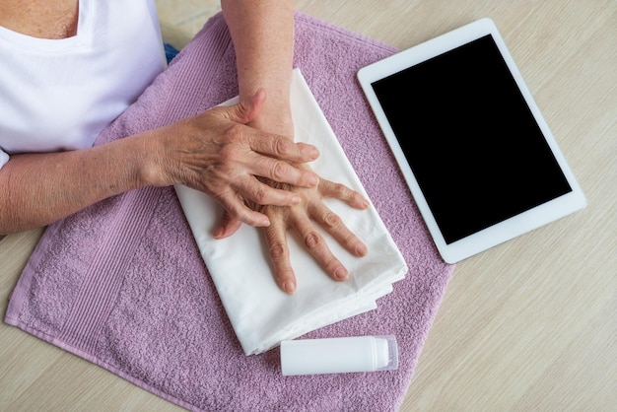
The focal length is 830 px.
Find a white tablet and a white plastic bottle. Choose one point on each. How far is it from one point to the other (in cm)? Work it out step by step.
White tablet: pixel (470, 141), depth ~ 95.1 cm
White plastic bottle: pixel (339, 355), depth ~ 91.5 cm
Gap in the image plane ~ 28.1 cm
Depth gap = 95.1 - 91.5 = 3.6 cm
Total distance = sqrt(gap in the image plane**2 + depth gap**2) = sqrt(28.1**2 + 3.6**2) = 28.3 cm
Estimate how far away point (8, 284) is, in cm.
96.2
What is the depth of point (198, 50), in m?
1.008
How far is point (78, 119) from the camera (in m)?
0.949
